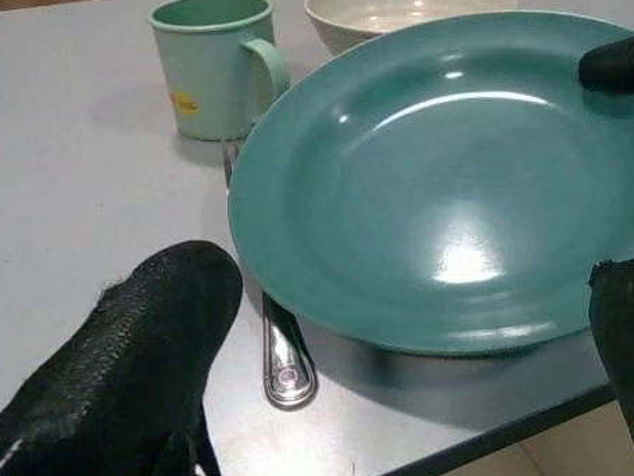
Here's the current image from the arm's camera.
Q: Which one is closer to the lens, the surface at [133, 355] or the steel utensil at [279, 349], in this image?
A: surface at [133, 355]
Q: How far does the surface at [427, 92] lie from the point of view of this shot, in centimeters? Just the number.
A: 32.3
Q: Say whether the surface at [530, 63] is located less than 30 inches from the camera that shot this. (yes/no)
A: yes
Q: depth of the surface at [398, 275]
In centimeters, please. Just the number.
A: 25.1
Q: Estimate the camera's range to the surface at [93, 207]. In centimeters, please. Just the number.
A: 34.5
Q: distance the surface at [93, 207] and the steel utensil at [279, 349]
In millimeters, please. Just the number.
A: 168
